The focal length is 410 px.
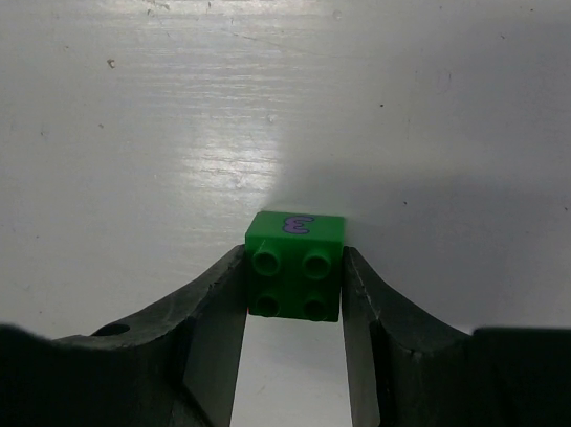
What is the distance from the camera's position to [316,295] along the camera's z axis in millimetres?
132

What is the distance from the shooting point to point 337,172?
0.447 feet

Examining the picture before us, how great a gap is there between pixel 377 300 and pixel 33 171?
0.458 feet

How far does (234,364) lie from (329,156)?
7.0cm

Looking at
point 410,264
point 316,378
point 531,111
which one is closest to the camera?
point 531,111

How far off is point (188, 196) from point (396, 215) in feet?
0.24

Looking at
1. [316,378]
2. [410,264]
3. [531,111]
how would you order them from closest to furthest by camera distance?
[531,111], [410,264], [316,378]

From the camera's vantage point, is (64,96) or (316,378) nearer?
(64,96)

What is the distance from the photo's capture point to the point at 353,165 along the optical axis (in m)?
0.13

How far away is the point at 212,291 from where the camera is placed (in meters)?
0.10

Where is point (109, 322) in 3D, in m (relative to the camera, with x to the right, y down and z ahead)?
(-0.076, 0.047, 0.183)

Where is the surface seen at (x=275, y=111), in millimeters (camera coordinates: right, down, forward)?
(-3, -33, 133)

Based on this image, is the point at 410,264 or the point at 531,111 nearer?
the point at 531,111

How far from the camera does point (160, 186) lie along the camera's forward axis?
152 millimetres

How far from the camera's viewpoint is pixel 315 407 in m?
0.18

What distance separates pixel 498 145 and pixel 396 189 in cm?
3.4

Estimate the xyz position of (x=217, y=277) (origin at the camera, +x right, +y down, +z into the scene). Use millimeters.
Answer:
(-18, 17, 112)

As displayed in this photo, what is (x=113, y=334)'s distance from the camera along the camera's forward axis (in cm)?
7.4

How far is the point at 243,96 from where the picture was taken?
0.13 m

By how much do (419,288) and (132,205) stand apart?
0.11 metres

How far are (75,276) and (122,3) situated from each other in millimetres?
109

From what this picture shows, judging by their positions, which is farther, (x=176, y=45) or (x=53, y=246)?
(x=53, y=246)

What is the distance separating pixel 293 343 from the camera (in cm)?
16.8
